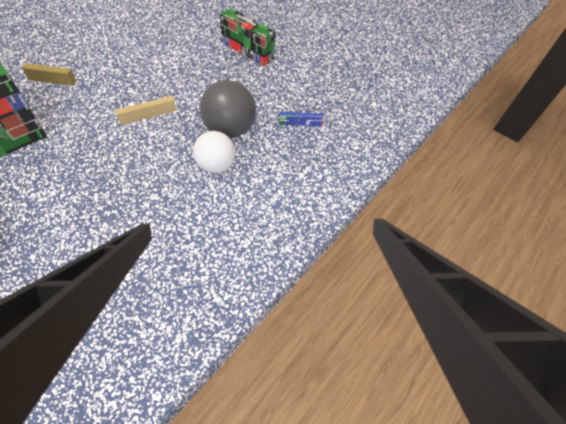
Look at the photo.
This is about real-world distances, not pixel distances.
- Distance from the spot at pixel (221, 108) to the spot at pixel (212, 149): 4.8 centimetres
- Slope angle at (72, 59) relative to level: 0°
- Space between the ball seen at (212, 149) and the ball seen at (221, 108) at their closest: 0.5 centimetres
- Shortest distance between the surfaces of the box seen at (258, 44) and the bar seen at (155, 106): 13.8 centimetres
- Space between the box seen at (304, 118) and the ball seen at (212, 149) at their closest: 7.6 centimetres
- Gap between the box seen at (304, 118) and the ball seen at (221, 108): 3.1 centimetres
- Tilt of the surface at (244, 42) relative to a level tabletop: 90°
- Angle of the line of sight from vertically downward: 35°
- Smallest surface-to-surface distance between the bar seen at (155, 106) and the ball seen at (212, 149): 8.1 centimetres
